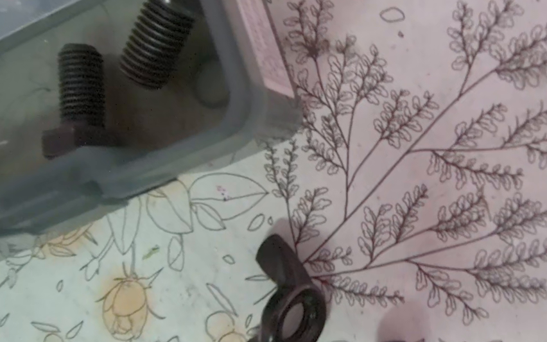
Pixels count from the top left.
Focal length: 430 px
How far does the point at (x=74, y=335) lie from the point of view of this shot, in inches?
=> 6.5 inches.
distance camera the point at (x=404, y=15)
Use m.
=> 0.120 meters.
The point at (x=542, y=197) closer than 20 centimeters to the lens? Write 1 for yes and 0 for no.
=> 1
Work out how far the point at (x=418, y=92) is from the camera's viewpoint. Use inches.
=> 4.7 inches.
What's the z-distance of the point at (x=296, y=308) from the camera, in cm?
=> 12.3 centimeters.
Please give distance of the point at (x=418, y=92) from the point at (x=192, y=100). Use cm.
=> 7.0 centimeters.
